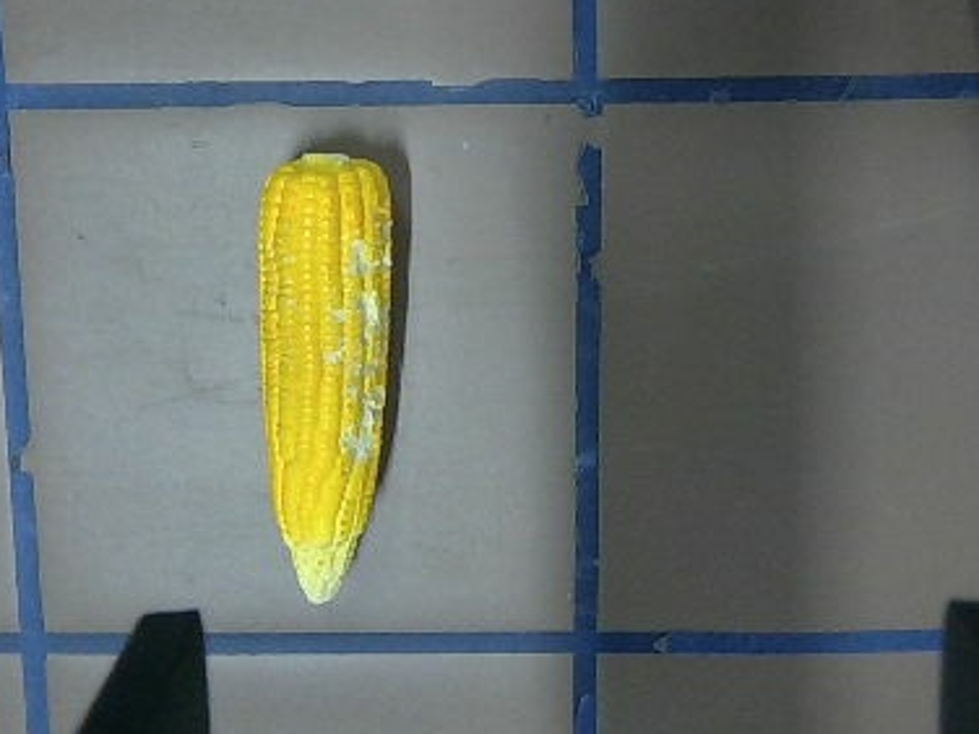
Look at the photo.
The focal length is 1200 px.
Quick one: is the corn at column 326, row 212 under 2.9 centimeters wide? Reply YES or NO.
NO
